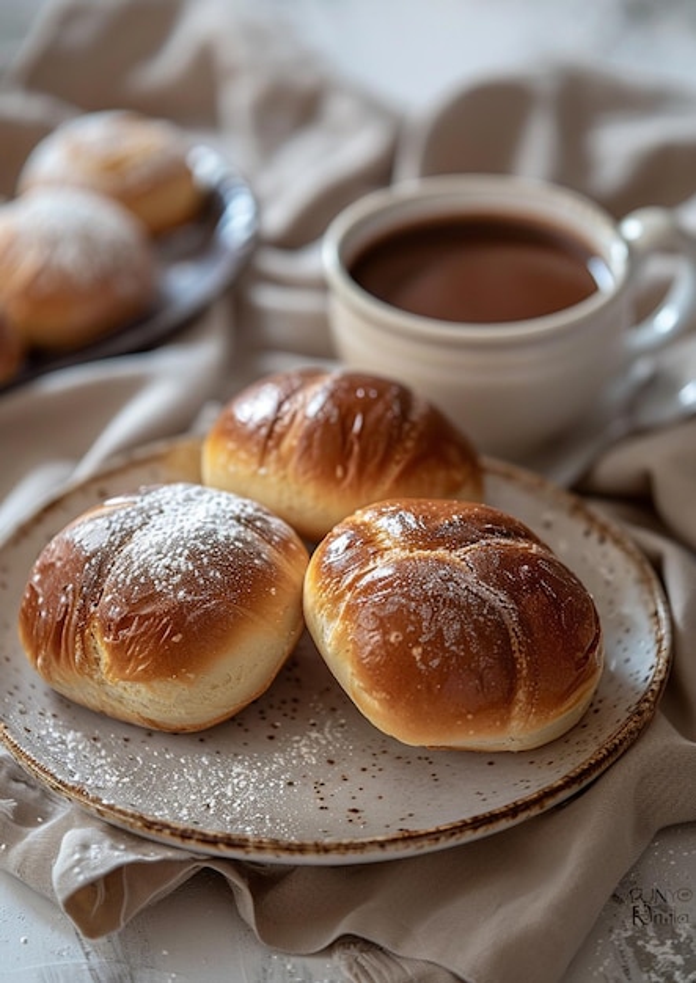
> Depth reading at the blurred pastry in background at 121,165?
Options: 898 millimeters | 1841 millimeters | 439 millimeters
898 millimeters
> How long does the blurred pastry in background at 121,165 measure from end to end?
Options: 76 millimeters | 47 millimeters
76 millimeters
> Do you know how wide the golden brown bun at 453,625 is?
Options: 94 millimeters | 164 millimeters
94 millimeters
